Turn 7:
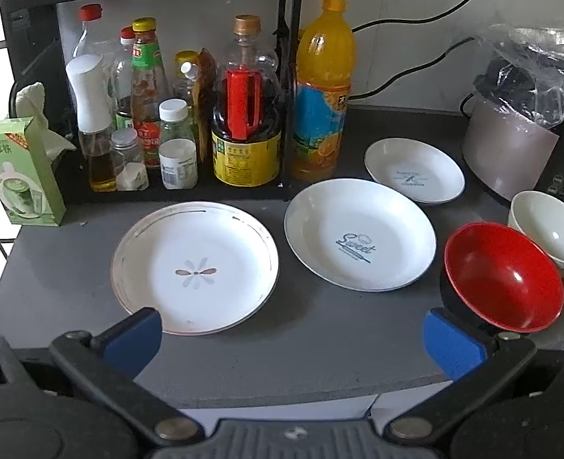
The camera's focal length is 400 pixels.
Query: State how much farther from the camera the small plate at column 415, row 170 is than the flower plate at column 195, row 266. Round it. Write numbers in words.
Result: eighteen centimetres
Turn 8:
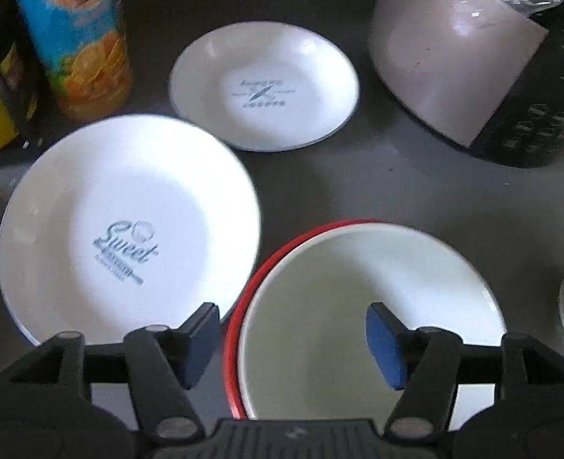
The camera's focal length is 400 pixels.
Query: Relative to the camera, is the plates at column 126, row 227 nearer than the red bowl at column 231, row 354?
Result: no
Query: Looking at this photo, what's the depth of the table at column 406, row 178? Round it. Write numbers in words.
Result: thirty-five centimetres
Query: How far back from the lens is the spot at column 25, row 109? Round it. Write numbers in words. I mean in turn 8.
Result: twenty-eight centimetres
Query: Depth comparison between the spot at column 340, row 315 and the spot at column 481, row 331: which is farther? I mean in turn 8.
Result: the spot at column 340, row 315
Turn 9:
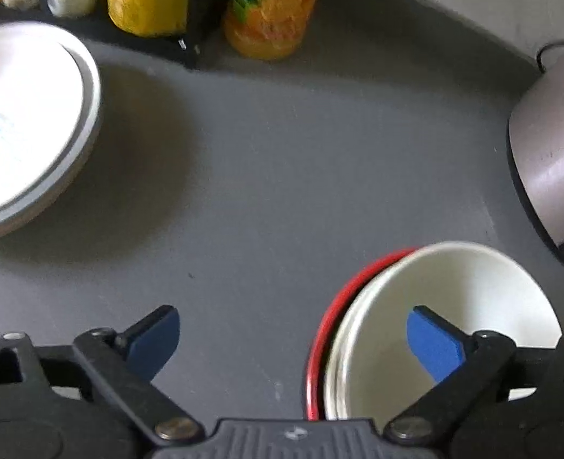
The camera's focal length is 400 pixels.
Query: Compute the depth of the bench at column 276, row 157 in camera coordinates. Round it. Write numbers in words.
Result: thirty-three centimetres
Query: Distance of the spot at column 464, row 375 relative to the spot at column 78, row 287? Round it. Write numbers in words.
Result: twenty-five centimetres
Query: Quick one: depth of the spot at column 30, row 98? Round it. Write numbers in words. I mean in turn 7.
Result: fifty-three centimetres
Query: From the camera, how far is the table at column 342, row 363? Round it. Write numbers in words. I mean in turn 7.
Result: forty-two centimetres
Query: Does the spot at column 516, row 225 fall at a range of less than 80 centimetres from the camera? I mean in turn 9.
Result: yes
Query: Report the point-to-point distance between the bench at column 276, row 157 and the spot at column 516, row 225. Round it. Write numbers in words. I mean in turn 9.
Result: twenty-six centimetres
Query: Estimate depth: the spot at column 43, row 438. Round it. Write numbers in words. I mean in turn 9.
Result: five centimetres
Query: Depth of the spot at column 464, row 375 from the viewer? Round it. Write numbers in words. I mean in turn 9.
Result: eight centimetres
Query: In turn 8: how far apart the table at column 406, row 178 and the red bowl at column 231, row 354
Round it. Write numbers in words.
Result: twenty-four centimetres
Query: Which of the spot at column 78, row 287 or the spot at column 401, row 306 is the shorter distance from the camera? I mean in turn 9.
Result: the spot at column 401, row 306
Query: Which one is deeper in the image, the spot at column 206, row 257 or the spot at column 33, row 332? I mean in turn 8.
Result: the spot at column 206, row 257
